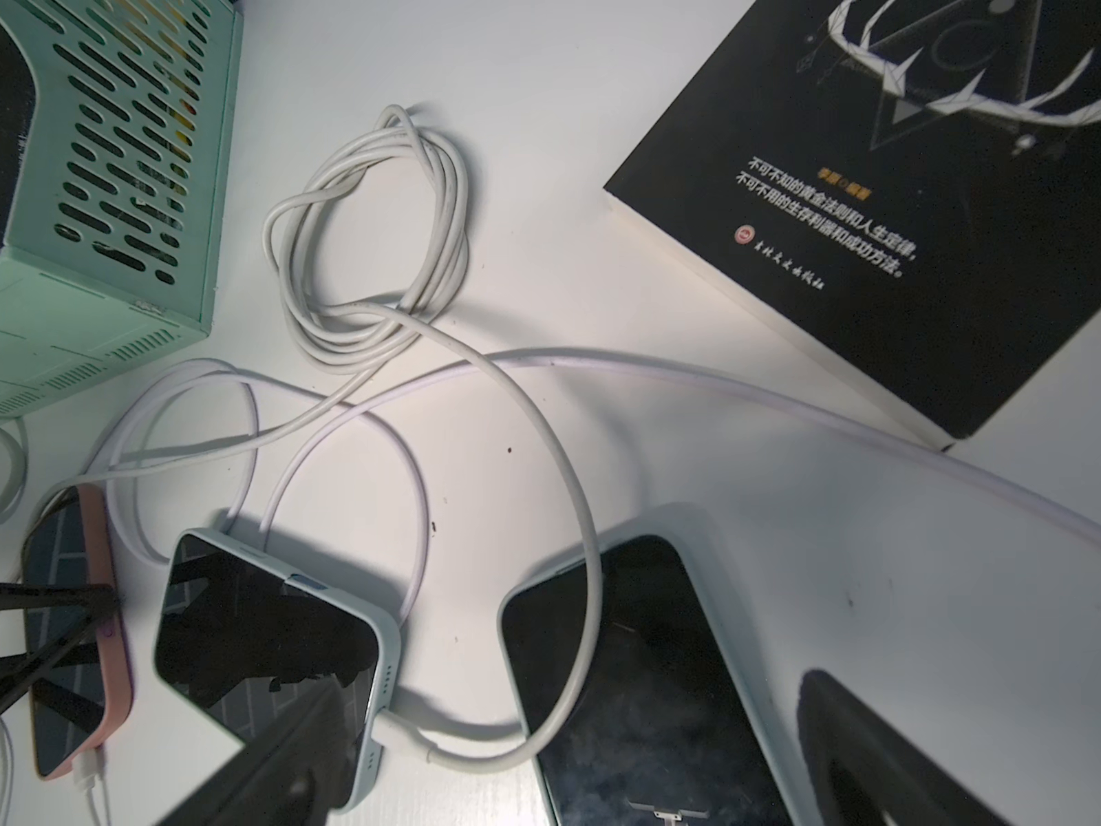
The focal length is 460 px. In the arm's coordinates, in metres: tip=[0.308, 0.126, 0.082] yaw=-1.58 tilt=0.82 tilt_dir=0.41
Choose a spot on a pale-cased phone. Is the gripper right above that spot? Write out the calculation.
Pale-cased phone: at (663, 643)
Where the gripper would land: (637, 645)
Error right in the image ~ 0.008 m
Error up in the image ~ 0.000 m
Image right, in the arm's axes = (cos(yaw), sin(yaw)) = (cos(-1.58), sin(-1.58)) = (-0.009, -1.000)
Image up, in the arm's axes = (-sin(yaw), cos(yaw)) = (1.000, -0.009)
Move = error right * image right + error up * image up = 0.008 * (-0.009, -1.000) + 0.000 * (1.000, -0.009) = (0.000, -0.008) m
Target = tip + move = (0.308, 0.126) + (0.000, -0.008) = (0.308, 0.118) m
Distance to move = sqrt(0.000**2 + (-0.008)**2) = 0.008 m
Lined up (within 0.02 m)? 0.008 < 0.02, so yes
